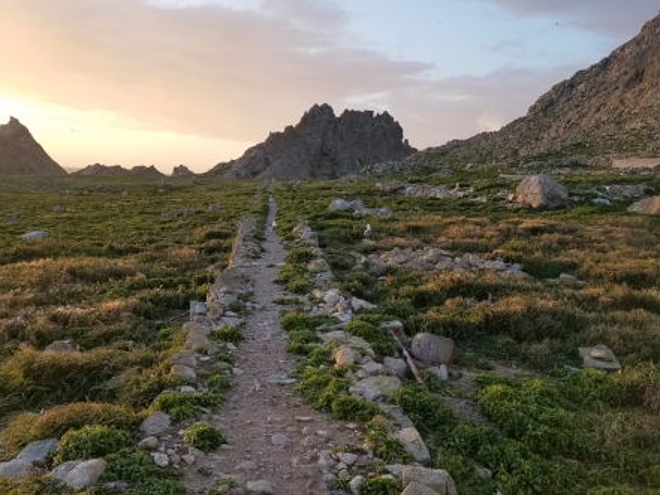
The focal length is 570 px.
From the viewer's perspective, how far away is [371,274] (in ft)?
64.0

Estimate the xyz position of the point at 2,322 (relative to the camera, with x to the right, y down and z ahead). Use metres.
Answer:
(-7.57, 1.73, 13.07)

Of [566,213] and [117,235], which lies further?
[566,213]

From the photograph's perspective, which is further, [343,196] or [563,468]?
[343,196]

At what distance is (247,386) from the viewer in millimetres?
9888

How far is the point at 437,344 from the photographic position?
12090 millimetres

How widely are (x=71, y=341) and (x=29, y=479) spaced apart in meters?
6.53

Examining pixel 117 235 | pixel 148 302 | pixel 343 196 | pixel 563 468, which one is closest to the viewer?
pixel 563 468

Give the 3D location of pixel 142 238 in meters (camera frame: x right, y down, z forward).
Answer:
(-9.30, -0.44, 28.17)

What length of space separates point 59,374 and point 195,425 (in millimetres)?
3886

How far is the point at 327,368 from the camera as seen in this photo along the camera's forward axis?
1035 centimetres

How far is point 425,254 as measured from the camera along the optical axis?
72.7 feet

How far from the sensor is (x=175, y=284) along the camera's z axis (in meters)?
18.0

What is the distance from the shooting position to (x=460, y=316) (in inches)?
564

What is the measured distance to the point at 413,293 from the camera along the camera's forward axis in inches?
646

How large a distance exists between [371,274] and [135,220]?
2245 centimetres

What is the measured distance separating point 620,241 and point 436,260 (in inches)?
388

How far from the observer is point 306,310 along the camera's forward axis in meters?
14.5

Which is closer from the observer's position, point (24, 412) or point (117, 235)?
point (24, 412)

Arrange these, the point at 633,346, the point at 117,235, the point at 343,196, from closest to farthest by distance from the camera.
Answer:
1. the point at 633,346
2. the point at 117,235
3. the point at 343,196

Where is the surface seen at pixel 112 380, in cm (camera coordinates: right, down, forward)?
(-385, 236, 1005)

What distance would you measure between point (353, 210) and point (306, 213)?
11.0 feet

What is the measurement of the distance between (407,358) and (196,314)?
18.1 ft
